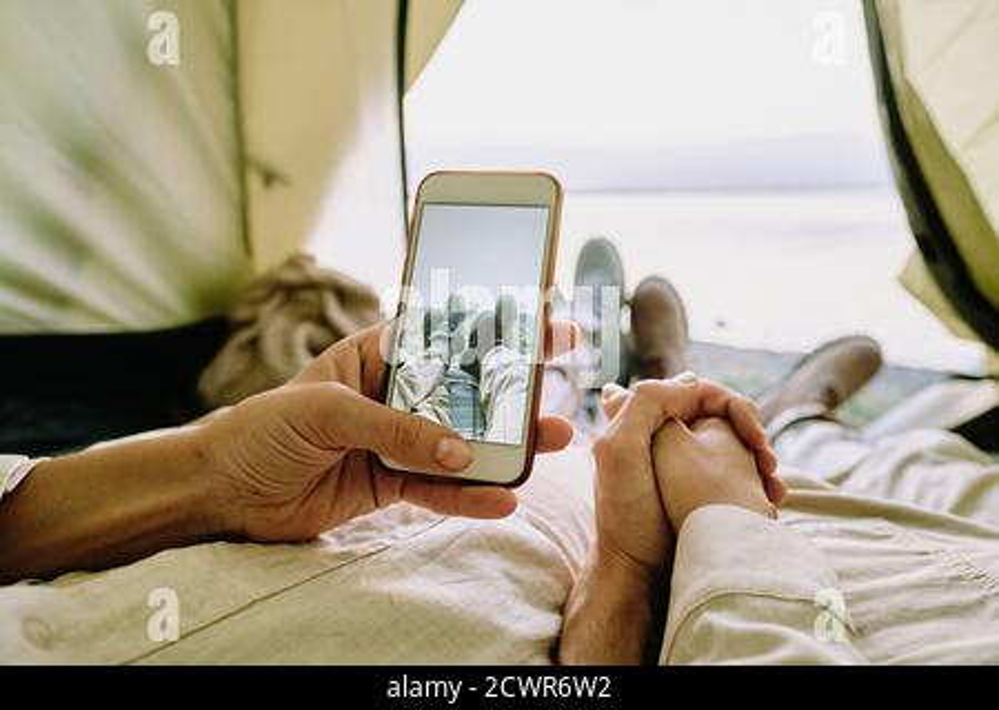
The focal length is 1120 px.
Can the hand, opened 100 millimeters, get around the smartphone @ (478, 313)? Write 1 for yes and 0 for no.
1
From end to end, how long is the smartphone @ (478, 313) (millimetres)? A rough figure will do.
approx. 138 millimeters
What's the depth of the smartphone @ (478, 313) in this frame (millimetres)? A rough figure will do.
approx. 503 millimeters
